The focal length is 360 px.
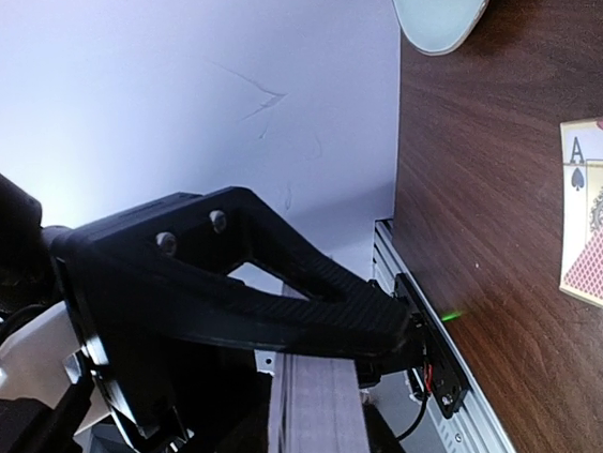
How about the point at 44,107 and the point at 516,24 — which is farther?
the point at 44,107

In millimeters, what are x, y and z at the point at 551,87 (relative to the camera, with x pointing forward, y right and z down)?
(173, 151, -85)

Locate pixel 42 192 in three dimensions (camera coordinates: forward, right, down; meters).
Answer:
(0.484, -0.419, -0.055)

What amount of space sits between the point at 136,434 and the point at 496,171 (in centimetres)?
27.8

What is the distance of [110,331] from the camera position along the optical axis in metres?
0.09

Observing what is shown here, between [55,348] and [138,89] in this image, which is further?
[138,89]

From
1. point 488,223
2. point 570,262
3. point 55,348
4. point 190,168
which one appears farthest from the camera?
point 190,168

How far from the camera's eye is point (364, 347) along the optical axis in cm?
8.4

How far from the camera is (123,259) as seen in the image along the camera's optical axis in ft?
0.29

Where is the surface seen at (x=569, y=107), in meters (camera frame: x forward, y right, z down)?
(0.161, 0.153, -0.069)

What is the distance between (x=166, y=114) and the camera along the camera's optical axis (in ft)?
1.48

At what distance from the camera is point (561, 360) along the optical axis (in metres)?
0.18

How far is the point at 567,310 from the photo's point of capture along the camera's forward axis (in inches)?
7.12

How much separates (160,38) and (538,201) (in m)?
0.45

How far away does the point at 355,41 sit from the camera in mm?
424

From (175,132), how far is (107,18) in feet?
0.61

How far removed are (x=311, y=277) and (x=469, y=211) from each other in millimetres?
240

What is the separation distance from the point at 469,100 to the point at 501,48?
2.40 inches

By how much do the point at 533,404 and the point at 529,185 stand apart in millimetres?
161

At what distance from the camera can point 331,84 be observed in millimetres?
452

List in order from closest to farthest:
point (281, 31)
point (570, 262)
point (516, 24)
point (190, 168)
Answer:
point (570, 262), point (516, 24), point (281, 31), point (190, 168)

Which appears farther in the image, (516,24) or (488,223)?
(488,223)

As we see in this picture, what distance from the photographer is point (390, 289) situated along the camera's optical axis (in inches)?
20.86
